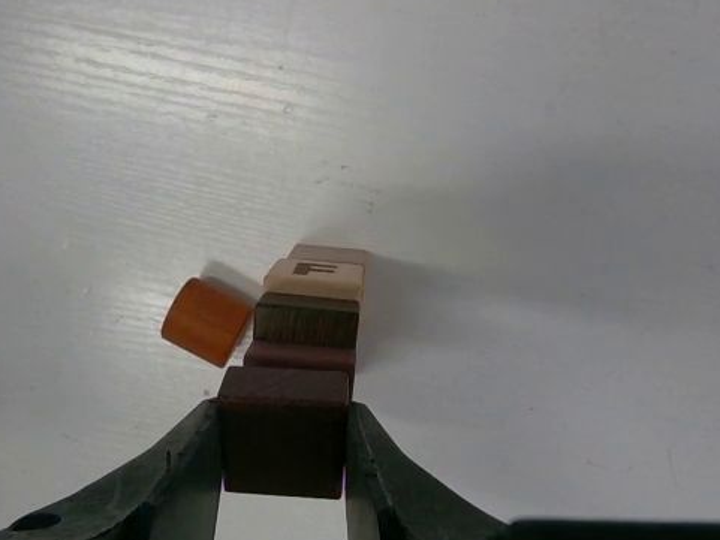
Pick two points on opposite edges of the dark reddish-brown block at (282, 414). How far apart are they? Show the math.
Physical size ~ 3.2 cm
Opposite edges: (277, 493), (285, 368)
Size in the image = sqrt((285 - 277)**2 + (493 - 368)**2) = 125 px
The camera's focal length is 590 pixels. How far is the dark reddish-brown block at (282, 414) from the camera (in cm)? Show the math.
Depth = focal length * physical size / size in the image = 590 * 3.2 / 125 = 15.1 cm
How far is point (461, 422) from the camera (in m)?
0.269
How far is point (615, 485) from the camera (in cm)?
27.0
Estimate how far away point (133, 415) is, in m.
0.285
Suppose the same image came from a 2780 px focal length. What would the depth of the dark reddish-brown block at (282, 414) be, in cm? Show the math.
Depth = focal length * physical size / size in the image = 2780 * 3.2 / 125 = 71.2 cm
